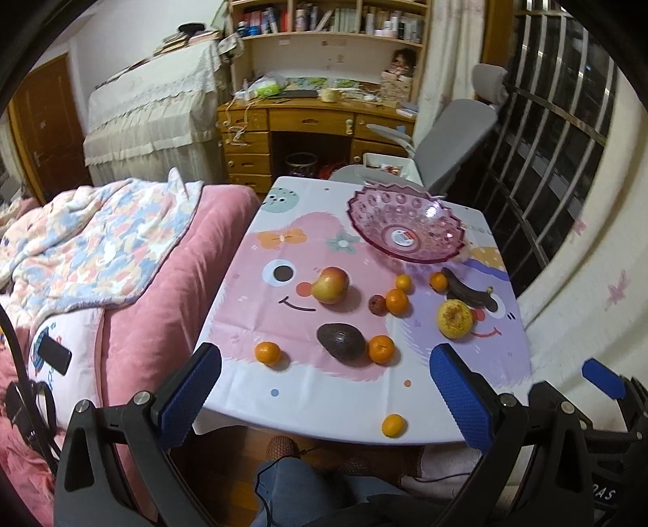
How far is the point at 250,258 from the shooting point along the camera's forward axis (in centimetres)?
52.3

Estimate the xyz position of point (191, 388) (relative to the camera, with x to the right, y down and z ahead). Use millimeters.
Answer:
(-51, 44, 81)

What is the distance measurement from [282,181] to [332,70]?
1.319 meters

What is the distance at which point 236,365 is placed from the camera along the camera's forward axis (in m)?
0.379

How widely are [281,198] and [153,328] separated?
50.1 centimetres

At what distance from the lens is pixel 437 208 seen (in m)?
0.576

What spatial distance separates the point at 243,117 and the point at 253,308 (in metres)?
1.297

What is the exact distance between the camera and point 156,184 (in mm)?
954

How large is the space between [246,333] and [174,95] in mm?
1658

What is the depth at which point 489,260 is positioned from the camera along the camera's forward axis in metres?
0.549

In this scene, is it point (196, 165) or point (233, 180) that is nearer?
point (196, 165)

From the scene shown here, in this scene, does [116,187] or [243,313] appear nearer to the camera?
[243,313]

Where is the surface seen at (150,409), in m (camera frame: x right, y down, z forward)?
(-0.059, 0.046, 0.061)

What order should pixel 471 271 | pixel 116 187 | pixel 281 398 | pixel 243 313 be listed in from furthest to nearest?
pixel 116 187, pixel 471 271, pixel 243 313, pixel 281 398

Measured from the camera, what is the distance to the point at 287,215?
0.614 m

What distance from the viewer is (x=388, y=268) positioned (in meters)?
0.516

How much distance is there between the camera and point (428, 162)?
902 mm
